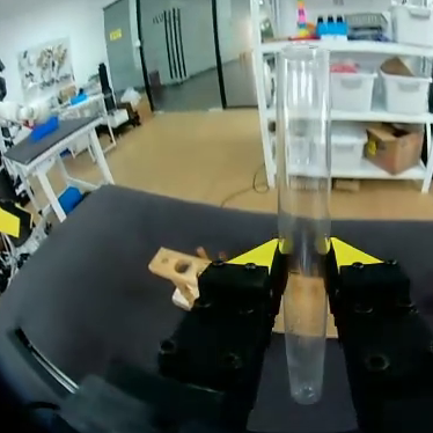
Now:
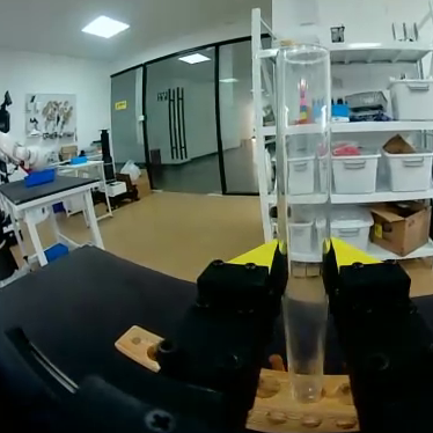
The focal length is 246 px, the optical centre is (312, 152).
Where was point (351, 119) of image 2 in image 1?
[349, 38]
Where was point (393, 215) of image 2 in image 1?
[386, 135]
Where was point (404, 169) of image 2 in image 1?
[400, 92]
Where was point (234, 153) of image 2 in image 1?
[233, 66]
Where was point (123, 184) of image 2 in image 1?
[124, 112]
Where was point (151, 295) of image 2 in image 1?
[165, 222]
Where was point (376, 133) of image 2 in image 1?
[374, 54]
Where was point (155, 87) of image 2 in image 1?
[150, 11]
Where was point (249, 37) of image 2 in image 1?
out of view
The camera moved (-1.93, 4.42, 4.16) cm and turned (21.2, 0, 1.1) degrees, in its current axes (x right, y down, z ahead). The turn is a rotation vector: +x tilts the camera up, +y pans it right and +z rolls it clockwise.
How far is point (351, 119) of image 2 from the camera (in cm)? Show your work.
Same point in image 1: (349, 38)
Lens distortion: too large to triangulate
Depth by eye ≈ 141.1 cm
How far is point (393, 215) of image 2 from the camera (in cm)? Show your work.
Same point in image 1: (386, 135)
Lens distortion: too large to triangulate
Depth by eye ≈ 136.2 cm
